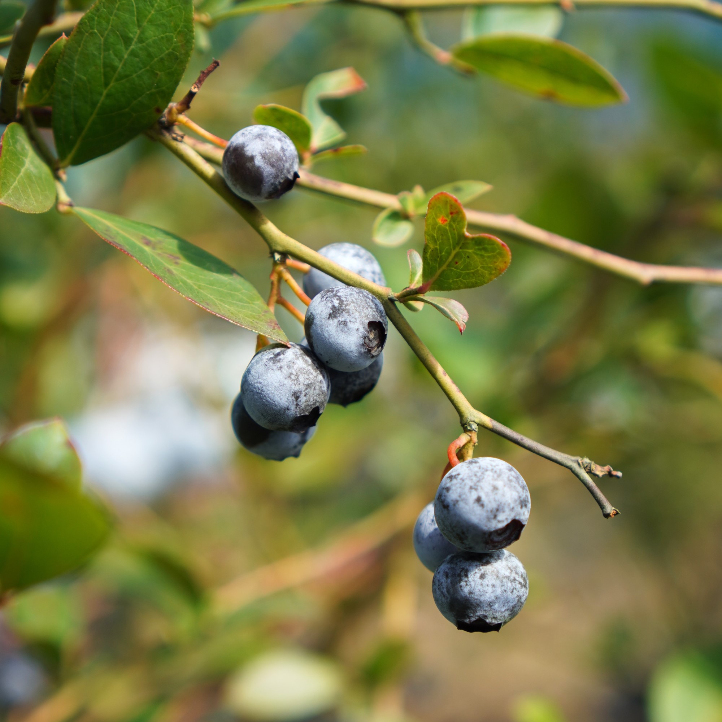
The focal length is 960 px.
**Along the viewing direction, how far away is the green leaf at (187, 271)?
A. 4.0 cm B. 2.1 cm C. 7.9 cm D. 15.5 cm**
D. 15.5 cm

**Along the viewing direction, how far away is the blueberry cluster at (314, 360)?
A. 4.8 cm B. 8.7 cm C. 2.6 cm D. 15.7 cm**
D. 15.7 cm

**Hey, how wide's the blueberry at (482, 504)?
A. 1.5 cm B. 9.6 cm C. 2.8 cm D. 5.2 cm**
A. 1.5 cm

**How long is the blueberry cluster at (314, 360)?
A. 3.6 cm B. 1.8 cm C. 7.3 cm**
A. 3.6 cm

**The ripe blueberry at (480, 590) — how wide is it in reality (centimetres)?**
1.5 cm.

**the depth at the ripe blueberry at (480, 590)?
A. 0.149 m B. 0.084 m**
A. 0.149 m

